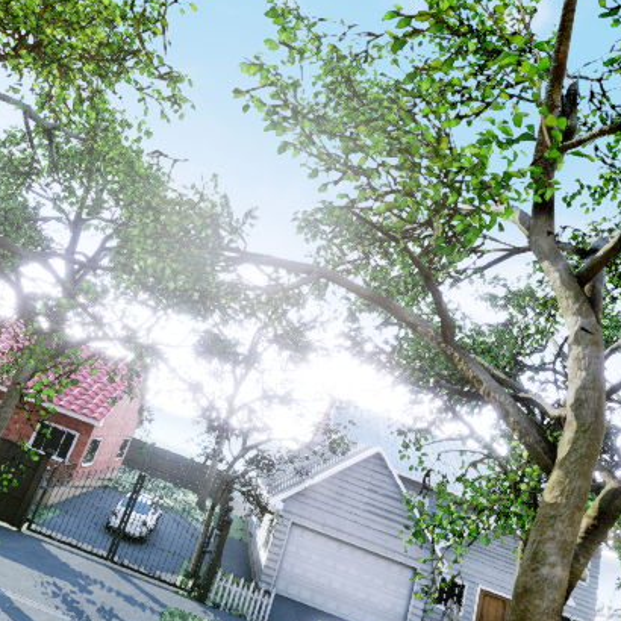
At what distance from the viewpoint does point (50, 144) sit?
41.0 ft

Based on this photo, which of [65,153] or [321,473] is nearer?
[65,153]

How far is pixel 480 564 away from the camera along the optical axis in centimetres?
2491

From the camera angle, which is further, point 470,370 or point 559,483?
point 470,370

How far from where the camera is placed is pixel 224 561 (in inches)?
878

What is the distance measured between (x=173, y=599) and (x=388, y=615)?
8.16 m

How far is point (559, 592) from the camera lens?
17.9 ft

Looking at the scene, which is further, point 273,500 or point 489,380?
point 273,500

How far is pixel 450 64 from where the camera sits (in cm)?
439

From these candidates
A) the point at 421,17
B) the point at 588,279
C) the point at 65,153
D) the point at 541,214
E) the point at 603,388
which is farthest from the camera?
the point at 65,153

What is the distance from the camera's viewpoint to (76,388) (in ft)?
76.8

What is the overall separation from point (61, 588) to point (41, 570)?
1.05 meters

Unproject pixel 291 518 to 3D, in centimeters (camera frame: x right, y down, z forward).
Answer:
(-86, 785, 1925)

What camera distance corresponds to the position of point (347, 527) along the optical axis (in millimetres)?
19534

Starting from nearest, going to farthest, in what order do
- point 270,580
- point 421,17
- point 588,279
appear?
1. point 421,17
2. point 588,279
3. point 270,580

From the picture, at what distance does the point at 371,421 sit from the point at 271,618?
53.5 feet

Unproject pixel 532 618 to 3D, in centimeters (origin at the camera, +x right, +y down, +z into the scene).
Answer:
(216, 304, 536)

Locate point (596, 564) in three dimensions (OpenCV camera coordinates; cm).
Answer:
(1498, 1334, 2879)

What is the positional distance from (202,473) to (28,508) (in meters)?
23.4

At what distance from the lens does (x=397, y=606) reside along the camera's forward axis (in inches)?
759

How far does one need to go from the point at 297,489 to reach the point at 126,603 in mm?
7173

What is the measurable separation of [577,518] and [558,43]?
6298 millimetres

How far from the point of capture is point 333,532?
63.7ft
